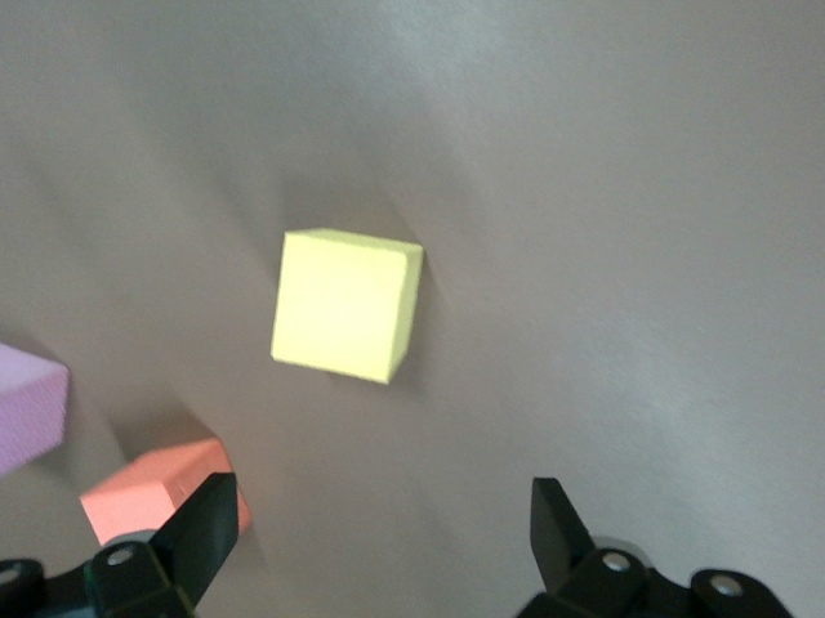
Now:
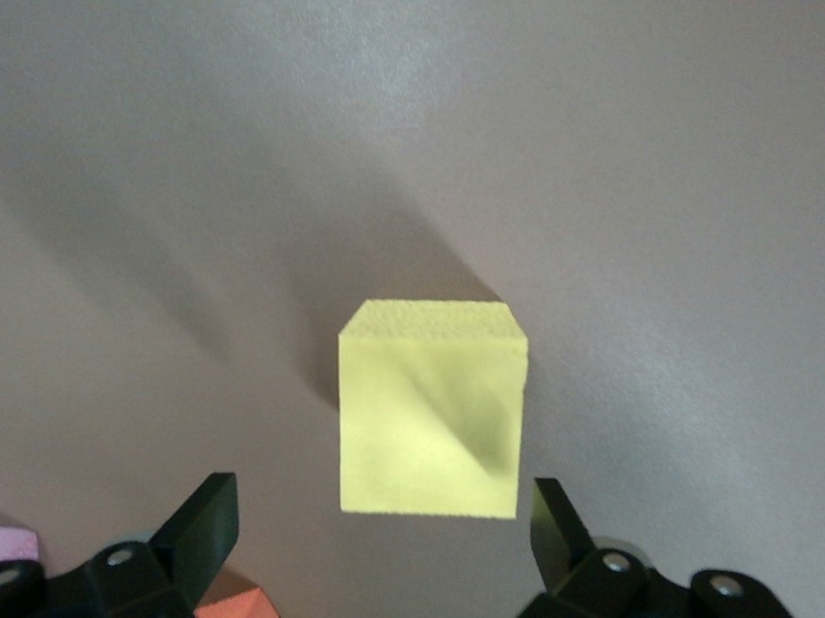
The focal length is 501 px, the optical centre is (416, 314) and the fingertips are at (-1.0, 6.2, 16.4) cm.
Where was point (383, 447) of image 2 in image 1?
[307, 316]
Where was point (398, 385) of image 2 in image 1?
[321, 273]
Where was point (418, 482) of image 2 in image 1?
[326, 344]
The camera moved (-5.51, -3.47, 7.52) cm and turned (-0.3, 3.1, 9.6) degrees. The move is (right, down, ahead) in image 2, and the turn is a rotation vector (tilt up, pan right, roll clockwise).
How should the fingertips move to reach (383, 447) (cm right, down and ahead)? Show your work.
Match in image 1: (307, 316)
Lens distortion: small
Without the rotation = (307, 316) rotated by (0.3, -3.1, -9.6) degrees = (280, 334)
Parallax in y = 334 - 447 = -113 px
Pixels from centre = 334 - 314 = 20 px
Depth = (focal length * move down - pixels from centre * move ahead) / parallax = (501 * (-3.47) - 20 * 7.52) / (-113) = (-1738.47 - 150.4) / (-113) = -1888.87 / (-113) = 16.7 cm
Right of the camera = (x - centre x) * depth / focal length = (383 - 416) * 16.7 / 501 = -1.1 cm
Down from the camera = (y - centre y) * depth / focal length = (447 - 314) * 16.7 / 501 = 4.4 cm
Offset = (right, down, depth) - fingertips = (-1.1, 4.4, 16.7) - (-1.0, 6.2, 16.4) = (-0.1, -1.8, 0.3) cm
Between the fingers? maybe
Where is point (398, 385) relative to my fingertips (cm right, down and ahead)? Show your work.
Match in image 1: (321, 273)
Lens distortion: small
Without the rotation = (321, 273) rotated by (0.3, -3.1, -9.6) degrees = (287, 289)
Parallax in x = 287 - 398 = -111 px
Pixels from centre = 287 - 416 = -129 px
Depth = (focal length * move right - pixels from centre * move ahead) / parallax = (501 * (-5.51) - (-129) * 7.52) / (-111) = (-2760.51 - (-970.08)) / (-111) = -1790.43 / (-111) = 16.1 cm
Right of the camera = (x - centre x) * depth / focal length = (398 - 416) * 16.1 / 501 = -0.6 cm
Down from the camera = (y - centre y) * depth / focal length = (385 - 314) * 16.1 / 501 = 2.3 cm
Offset = (right, down, depth) - fingertips = (-0.6, 2.3, 16.1) - (-1.0, 6.2, 16.4) = (0.4, -3.9, -0.3) cm
Between the fingers? no
